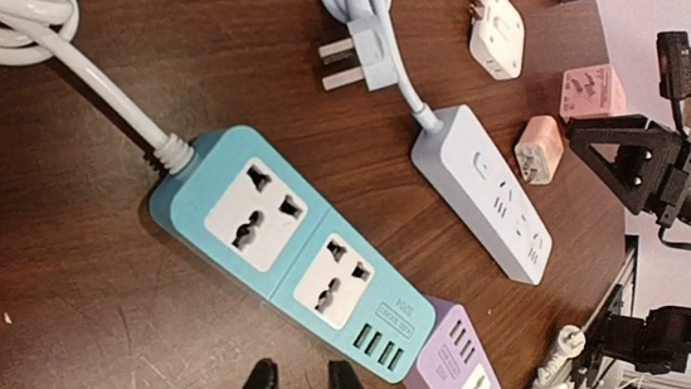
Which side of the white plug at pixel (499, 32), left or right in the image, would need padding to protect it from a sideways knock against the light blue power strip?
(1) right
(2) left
(2)
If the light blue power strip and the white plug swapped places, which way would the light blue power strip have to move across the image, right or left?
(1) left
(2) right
(2)
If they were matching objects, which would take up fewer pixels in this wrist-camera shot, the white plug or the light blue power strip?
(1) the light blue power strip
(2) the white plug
(2)
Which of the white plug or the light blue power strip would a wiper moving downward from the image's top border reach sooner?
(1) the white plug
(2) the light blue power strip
(1)
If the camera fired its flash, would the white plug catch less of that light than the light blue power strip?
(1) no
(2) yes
(2)
